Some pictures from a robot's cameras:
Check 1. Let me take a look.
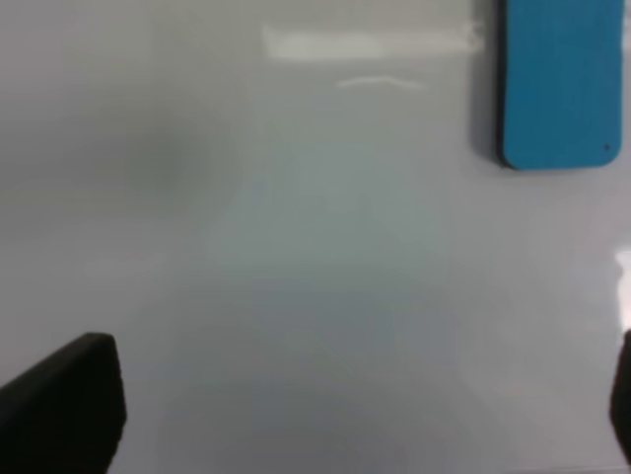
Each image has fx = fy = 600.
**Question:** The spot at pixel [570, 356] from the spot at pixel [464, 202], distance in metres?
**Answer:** around 0.090 meters

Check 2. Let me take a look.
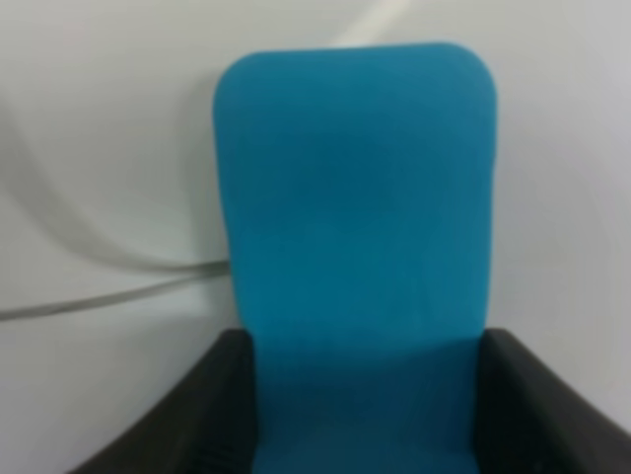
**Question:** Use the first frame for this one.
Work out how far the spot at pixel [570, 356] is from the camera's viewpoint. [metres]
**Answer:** around 0.288 meters

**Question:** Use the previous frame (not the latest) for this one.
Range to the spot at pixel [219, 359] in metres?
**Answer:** around 0.279 meters

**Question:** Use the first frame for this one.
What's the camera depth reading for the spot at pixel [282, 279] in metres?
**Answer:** around 0.276 meters

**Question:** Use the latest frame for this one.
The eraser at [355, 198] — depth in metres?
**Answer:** around 0.114 meters

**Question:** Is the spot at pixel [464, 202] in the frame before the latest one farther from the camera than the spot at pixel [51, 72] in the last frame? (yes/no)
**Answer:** yes

